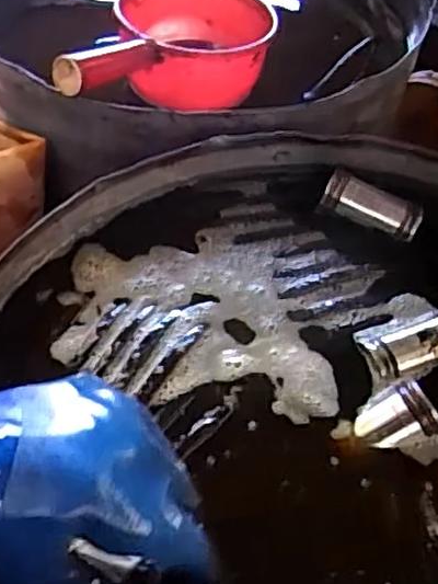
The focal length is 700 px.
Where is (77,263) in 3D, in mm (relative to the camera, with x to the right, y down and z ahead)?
(-109, -22, 532)

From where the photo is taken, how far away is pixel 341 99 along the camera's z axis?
63.2 cm

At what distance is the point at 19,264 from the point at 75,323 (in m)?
0.061

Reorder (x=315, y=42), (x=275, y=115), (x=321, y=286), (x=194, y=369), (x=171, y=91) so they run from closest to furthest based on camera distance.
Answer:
(x=194, y=369)
(x=321, y=286)
(x=275, y=115)
(x=171, y=91)
(x=315, y=42)

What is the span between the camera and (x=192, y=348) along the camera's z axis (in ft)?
1.636

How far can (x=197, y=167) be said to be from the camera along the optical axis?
580mm

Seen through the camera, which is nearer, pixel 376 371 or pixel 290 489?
pixel 290 489

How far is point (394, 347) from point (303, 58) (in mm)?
605

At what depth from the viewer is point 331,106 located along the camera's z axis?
2.062 feet

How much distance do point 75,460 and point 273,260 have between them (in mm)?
279

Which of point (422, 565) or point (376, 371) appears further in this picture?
point (376, 371)

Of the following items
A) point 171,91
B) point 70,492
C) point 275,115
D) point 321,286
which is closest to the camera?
point 70,492

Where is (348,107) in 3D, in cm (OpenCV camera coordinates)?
(11.8, -16.7, 64.1)

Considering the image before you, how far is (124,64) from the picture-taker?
2.016ft

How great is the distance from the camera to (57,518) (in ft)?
1.003

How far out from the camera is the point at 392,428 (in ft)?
1.566

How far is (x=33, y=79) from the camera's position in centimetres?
59.7

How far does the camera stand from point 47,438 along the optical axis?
12.40 inches

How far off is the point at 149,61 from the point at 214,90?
8.0 cm

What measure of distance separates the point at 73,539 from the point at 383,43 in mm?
656

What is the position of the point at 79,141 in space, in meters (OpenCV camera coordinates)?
(-0.127, -0.137, 0.629)

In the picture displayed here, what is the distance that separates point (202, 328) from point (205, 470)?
104 millimetres

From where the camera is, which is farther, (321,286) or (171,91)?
(171,91)
